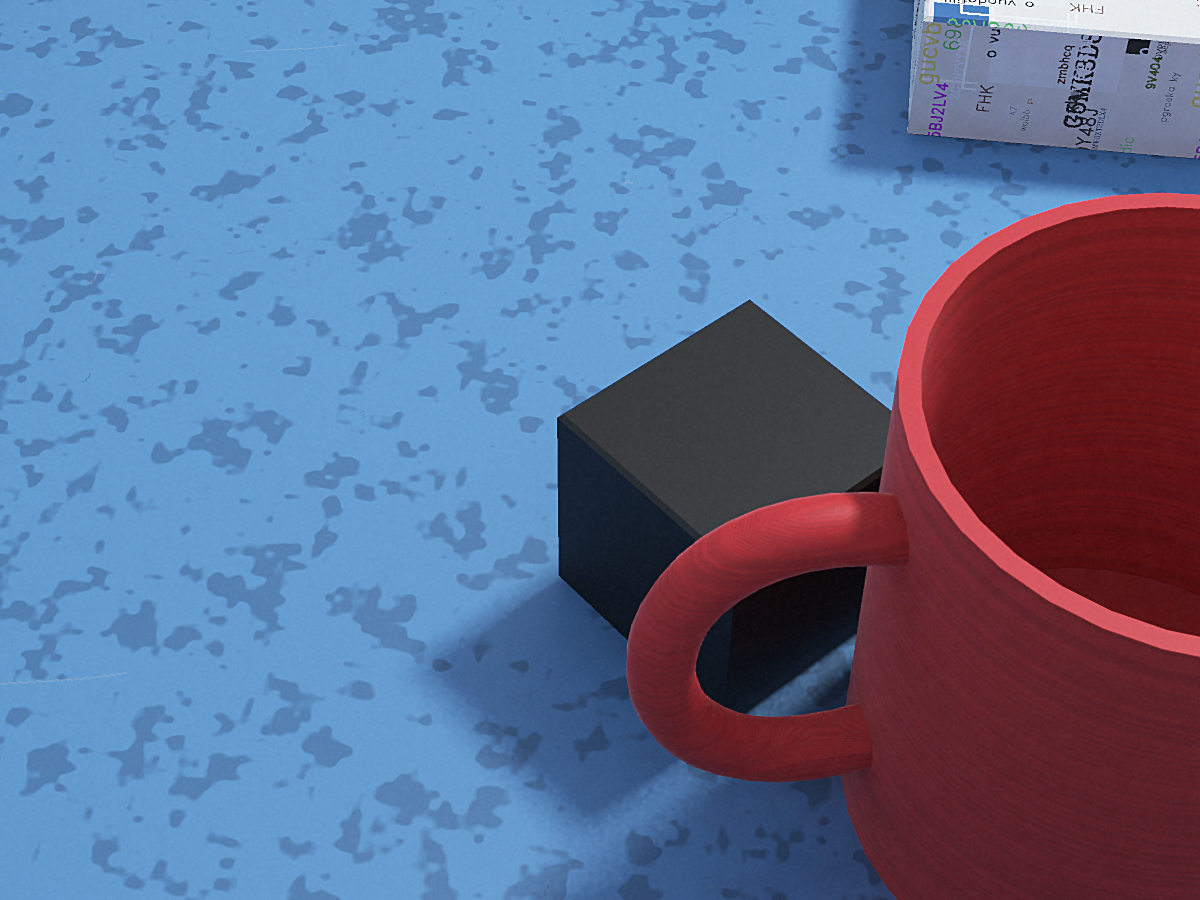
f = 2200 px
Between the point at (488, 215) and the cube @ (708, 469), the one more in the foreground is the cube @ (708, 469).
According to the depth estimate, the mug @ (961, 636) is 0.288m from the camera.
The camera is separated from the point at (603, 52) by 0.478m.
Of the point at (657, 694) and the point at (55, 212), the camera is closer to the point at (657, 694).
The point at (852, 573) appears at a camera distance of 0.357m.
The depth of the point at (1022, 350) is 0.332m.
